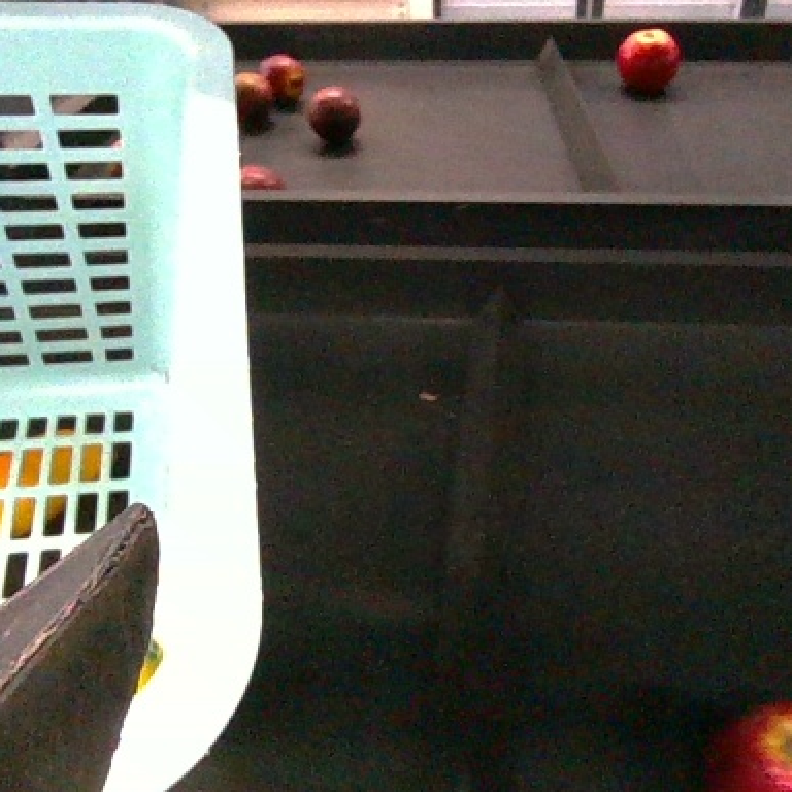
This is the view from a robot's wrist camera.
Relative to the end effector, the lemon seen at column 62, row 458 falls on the left.
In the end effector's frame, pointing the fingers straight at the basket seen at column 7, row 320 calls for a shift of 21.0cm to the left and 11.1cm down.
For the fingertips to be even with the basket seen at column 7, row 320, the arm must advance 27.1cm.
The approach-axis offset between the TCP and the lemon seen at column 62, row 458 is 23.2cm.
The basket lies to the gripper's left.
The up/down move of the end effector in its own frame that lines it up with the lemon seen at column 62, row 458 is 16.4cm down.
